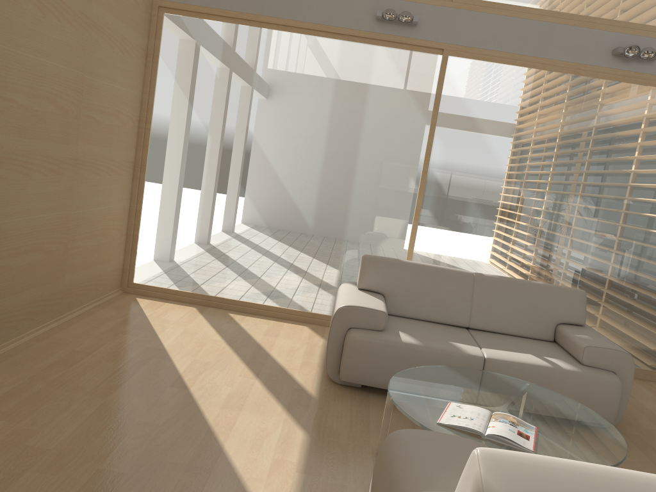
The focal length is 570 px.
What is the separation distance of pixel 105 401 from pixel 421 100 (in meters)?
3.57

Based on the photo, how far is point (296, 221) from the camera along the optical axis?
5.28 m

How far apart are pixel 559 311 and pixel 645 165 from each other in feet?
5.71

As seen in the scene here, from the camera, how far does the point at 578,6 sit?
4.89 metres

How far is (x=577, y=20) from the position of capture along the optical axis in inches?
193

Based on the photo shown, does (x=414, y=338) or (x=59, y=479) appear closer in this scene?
(x=59, y=479)

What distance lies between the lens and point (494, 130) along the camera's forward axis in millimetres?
5061

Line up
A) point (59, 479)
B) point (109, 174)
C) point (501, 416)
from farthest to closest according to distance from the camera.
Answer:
1. point (109, 174)
2. point (501, 416)
3. point (59, 479)

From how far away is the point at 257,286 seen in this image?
5379 mm

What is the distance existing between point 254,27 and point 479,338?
331 cm

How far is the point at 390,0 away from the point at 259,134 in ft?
5.41

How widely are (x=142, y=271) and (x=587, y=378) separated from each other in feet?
12.8

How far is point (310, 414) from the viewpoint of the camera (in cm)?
341

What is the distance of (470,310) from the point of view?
4346 millimetres

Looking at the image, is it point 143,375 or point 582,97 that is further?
point 582,97

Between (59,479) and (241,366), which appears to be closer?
(59,479)

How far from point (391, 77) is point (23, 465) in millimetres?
4054

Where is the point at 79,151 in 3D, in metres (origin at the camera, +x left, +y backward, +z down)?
(1.84, -4.19, -0.70)

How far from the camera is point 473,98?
5.04m

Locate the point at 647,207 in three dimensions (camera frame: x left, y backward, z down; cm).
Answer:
(-285, -508, -34)

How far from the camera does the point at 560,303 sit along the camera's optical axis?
4363 millimetres

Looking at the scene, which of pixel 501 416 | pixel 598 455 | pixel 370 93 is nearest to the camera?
pixel 598 455

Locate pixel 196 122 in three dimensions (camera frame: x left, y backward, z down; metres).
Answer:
(1.20, -5.22, -1.14)
